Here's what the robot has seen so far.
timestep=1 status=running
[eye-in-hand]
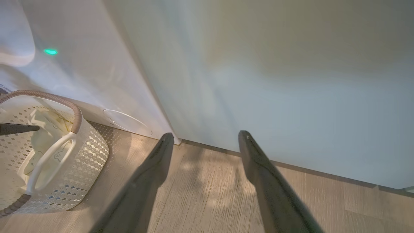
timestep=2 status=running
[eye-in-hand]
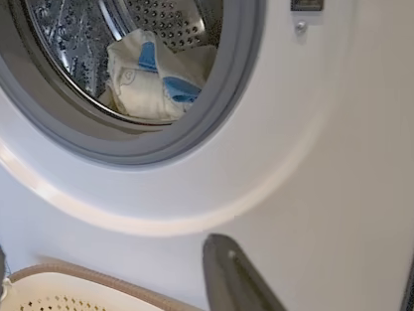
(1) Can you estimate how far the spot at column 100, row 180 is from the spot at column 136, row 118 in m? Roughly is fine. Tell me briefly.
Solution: About 0.09m, straight-line.
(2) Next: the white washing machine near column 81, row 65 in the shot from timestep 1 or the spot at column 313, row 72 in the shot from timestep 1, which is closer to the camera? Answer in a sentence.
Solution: The closer one is the spot at column 313, row 72 in the shot from timestep 1.
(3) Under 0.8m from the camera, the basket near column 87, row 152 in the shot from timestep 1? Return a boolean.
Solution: true
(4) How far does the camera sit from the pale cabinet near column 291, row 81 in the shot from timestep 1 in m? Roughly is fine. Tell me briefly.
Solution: Depth: 0.13m.
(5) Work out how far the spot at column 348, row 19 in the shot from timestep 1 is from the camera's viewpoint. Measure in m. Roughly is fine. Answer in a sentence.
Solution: The spot at column 348, row 19 in the shot from timestep 1 sits about 0.09m away.
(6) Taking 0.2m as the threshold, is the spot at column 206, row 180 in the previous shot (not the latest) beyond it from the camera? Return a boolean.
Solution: true
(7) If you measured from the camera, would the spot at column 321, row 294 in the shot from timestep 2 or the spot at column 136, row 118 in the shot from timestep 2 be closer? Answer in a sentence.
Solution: That's the spot at column 321, row 294 in the shot from timestep 2.
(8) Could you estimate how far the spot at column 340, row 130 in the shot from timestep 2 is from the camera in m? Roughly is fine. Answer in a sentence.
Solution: It's 0.38m away.
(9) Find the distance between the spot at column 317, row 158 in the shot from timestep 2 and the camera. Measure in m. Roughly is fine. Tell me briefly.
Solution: Looks like 0.39m.
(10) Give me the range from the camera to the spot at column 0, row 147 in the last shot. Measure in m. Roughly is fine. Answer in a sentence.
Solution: The depth is 0.57m.
